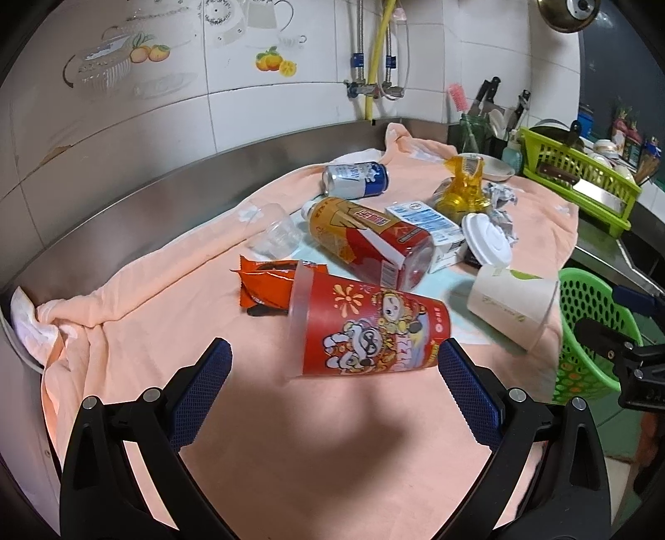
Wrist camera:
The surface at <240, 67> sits 31 centimetres from the camera.
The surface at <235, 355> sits 21 centimetres from the camera.
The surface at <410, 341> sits 16 centimetres from the camera.
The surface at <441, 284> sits 28 centimetres from the camera.
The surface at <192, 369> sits 8 centimetres from the camera.
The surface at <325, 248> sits 33 centimetres from the camera.
